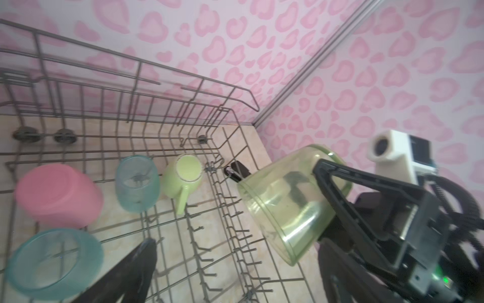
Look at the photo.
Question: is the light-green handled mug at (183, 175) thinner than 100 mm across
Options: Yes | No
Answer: Yes

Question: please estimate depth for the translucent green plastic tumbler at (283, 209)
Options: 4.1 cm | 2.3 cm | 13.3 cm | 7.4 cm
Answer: 13.3 cm

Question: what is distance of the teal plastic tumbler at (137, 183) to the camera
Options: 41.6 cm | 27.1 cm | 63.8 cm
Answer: 27.1 cm

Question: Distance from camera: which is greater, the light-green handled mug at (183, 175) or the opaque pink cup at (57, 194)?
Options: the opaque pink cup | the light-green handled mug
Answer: the light-green handled mug

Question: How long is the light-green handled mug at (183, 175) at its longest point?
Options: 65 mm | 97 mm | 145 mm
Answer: 97 mm

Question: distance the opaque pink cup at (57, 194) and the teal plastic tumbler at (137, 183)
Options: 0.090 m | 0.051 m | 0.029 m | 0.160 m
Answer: 0.090 m

